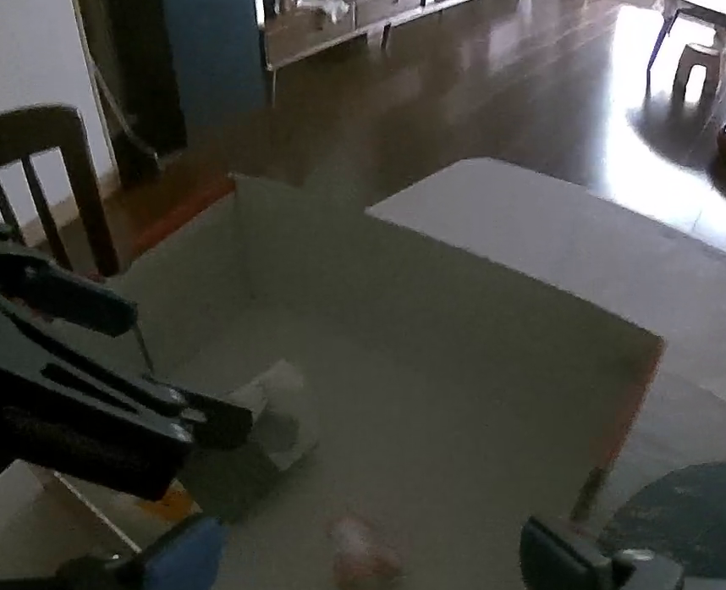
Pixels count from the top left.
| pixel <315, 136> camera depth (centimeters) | 228.8 |
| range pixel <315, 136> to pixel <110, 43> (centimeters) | 88.5 |
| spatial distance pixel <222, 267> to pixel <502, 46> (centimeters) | 309.5 |
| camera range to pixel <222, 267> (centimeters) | 41.5 |
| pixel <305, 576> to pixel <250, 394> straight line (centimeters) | 9.8 |
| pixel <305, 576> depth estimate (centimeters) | 29.7 |
